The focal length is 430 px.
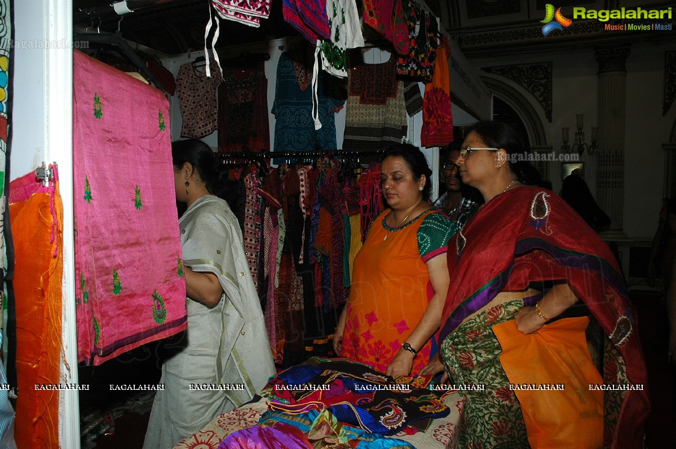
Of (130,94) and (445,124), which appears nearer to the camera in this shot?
(130,94)

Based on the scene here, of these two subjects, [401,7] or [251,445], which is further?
[401,7]

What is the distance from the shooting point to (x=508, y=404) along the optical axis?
169cm

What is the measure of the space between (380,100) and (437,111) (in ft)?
1.61

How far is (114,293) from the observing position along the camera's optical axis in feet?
3.48

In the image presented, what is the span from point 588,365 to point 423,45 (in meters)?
2.20

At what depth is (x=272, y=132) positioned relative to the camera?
152 inches

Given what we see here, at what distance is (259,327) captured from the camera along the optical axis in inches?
74.5

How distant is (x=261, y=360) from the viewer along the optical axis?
190 centimetres

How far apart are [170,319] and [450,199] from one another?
269cm

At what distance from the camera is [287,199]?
11.2 feet

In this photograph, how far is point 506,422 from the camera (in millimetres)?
1688

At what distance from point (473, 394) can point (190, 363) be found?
3.81 feet

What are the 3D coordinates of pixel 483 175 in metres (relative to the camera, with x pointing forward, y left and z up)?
(1.94, -0.65, 0.22)

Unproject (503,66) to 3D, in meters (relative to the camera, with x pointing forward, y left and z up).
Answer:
(8.77, -3.36, 3.22)

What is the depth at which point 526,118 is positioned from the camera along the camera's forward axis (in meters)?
8.66

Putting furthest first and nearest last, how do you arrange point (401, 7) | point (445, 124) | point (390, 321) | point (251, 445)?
point (445, 124), point (401, 7), point (390, 321), point (251, 445)

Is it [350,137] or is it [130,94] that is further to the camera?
[350,137]

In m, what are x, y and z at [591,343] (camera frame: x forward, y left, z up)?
(1.96, -1.15, -0.54)

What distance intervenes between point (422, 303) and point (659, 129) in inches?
317

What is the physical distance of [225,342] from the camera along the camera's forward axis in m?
1.86

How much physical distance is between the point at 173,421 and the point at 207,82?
9.97 feet

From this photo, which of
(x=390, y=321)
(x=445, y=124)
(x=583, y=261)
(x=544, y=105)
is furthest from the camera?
(x=544, y=105)
